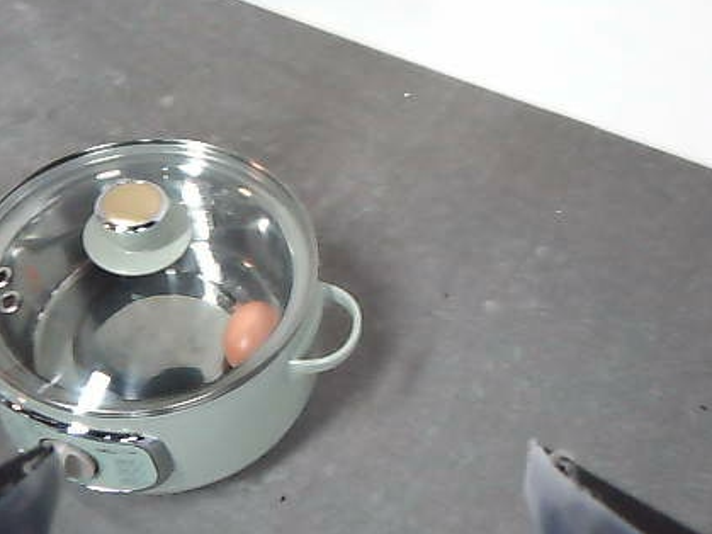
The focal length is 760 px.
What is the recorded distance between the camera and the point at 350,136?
2.639 feet

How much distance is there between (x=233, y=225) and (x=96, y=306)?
13.4cm

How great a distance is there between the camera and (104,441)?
45.3cm

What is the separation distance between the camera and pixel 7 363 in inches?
18.29

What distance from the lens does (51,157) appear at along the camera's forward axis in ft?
2.487

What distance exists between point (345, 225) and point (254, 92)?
0.212 meters

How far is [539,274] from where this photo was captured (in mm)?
704

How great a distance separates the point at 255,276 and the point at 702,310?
0.392 metres

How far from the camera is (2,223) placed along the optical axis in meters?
0.525

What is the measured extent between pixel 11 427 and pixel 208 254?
201 mm

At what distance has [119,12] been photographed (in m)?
0.915

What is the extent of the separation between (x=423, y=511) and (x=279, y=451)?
11.7cm

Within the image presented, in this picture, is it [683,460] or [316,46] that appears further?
[316,46]

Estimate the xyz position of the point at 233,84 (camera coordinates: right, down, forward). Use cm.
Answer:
(-13.4, -19.9, 84.5)

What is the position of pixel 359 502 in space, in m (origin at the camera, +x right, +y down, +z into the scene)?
(0.003, 0.174, 0.556)

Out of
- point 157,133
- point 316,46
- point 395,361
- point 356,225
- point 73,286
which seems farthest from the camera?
point 316,46

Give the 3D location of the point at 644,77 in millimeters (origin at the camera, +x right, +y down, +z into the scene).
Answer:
(279, -183, 780)

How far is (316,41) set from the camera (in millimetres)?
902

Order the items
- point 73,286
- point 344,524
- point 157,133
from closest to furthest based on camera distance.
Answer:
point 344,524 < point 73,286 < point 157,133

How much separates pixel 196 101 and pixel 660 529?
779 millimetres

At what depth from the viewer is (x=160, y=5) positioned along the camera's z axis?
92.8 centimetres

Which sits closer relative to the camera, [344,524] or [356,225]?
[344,524]

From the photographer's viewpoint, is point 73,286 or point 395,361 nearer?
point 73,286
